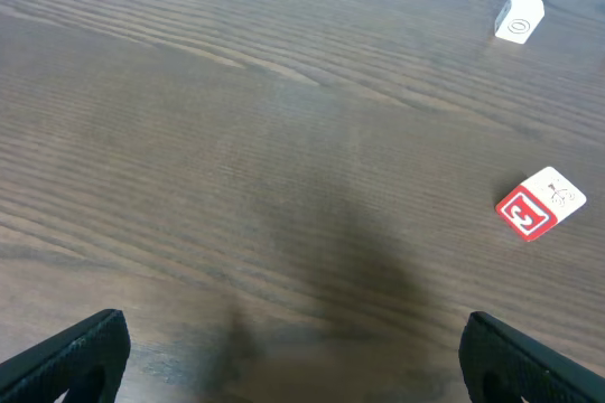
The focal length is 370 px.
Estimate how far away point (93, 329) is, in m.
0.08
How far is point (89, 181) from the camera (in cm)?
22.0
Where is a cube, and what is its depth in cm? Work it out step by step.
Position in the image: (547, 199)
Edges: (523, 183), (557, 223)
Span in the image = sqrt((557 - 523)^2 + (223 - 183)^2) = 52 px
True span: about 2.9 cm
Distance = focal length * true span / span in the image = 370 * 2.9 / 52 = 20.6 cm
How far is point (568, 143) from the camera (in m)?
0.28
